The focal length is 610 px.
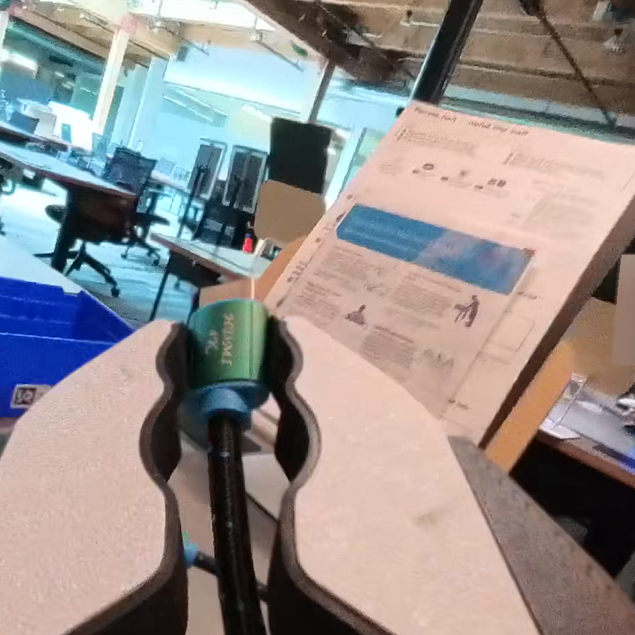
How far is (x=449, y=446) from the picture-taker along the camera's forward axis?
95mm

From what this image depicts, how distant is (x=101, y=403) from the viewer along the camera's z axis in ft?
0.31

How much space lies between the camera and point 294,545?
74 mm

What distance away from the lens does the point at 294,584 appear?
69mm

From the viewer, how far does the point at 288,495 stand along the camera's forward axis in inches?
3.24

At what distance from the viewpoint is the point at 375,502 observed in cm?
8.3

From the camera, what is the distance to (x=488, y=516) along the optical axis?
82mm
